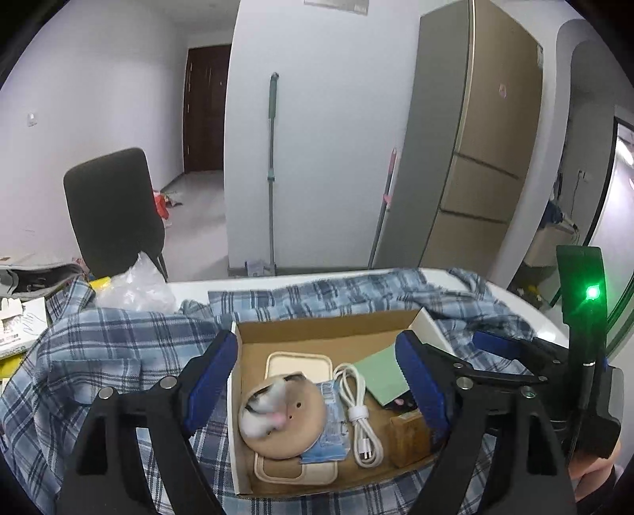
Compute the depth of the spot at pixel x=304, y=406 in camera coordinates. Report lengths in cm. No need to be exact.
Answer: ~18 cm
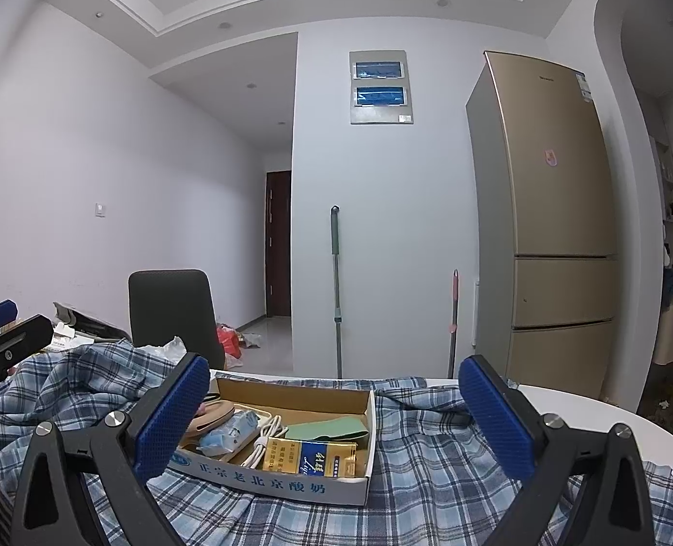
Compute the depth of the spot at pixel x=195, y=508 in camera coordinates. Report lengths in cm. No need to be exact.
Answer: ~19 cm
